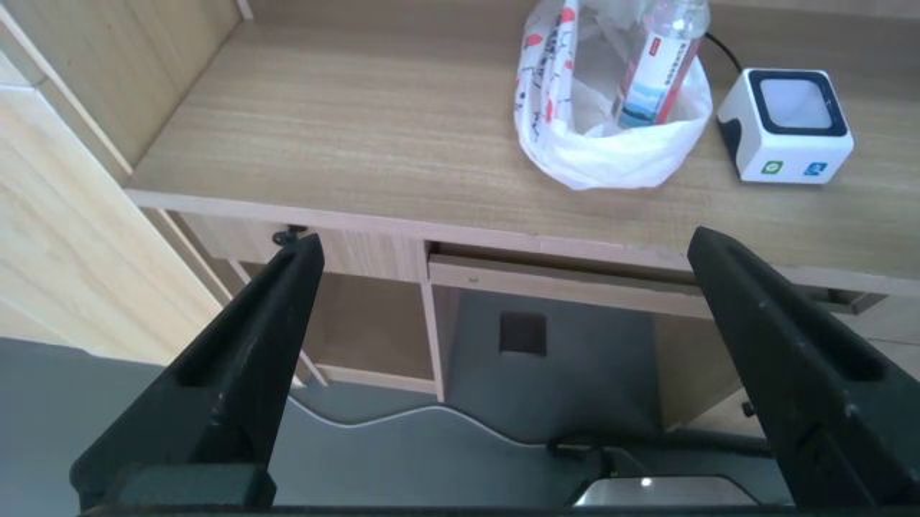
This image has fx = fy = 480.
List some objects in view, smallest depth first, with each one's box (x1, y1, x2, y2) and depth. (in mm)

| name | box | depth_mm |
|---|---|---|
| clear plastic bottle | [612, 0, 710, 129] | 404 |
| white plastic bag | [515, 0, 713, 190] | 506 |

